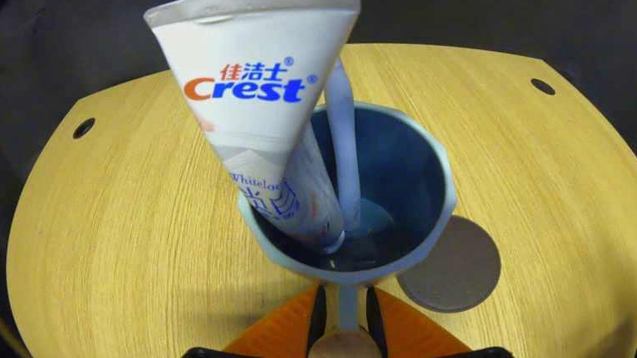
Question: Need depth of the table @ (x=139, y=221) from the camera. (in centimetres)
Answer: approximately 24.1 centimetres

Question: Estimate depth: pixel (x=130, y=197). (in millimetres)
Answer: approximately 259 millimetres

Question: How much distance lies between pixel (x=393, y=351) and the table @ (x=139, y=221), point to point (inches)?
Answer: approximately 10.9 inches

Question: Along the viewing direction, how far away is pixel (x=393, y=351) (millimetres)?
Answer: approximately 71 millimetres

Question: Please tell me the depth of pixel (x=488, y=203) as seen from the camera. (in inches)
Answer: approximately 8.8 inches

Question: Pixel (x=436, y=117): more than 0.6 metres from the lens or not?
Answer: no

